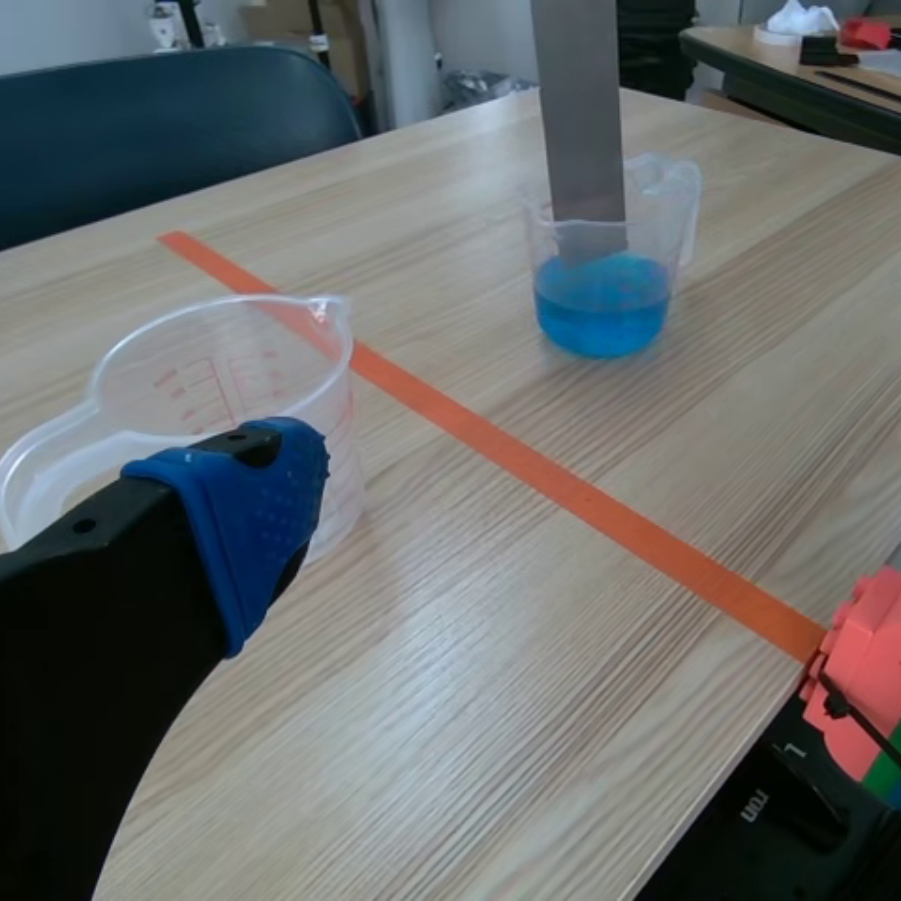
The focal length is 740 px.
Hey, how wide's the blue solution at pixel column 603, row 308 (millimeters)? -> Around 73 mm.
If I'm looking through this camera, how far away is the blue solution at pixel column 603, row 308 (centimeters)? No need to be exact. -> Around 39 cm.
